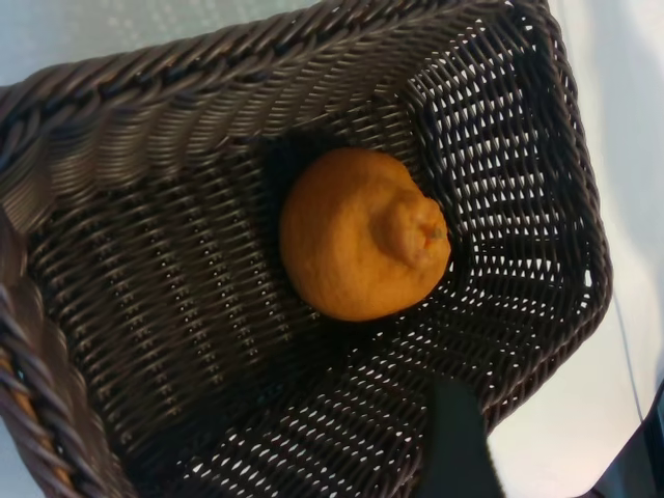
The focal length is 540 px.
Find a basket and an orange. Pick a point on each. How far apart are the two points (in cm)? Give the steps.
Basket: pixel (209, 61), depth ~ 13.1 cm
Orange: pixel (363, 233), depth ~ 18.3 cm
Offset in the image plane ~ 5.8 cm
Depth offset = 18.3 - 13.1 = 5.2 cm
Straight-line distance = sqrt(offset in the image plane**2 + depth offset**2) = sqrt(5.8**2 + 5.2**2) = 7.8 cm
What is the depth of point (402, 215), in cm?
18.0
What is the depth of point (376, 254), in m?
0.185
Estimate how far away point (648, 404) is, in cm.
56.4
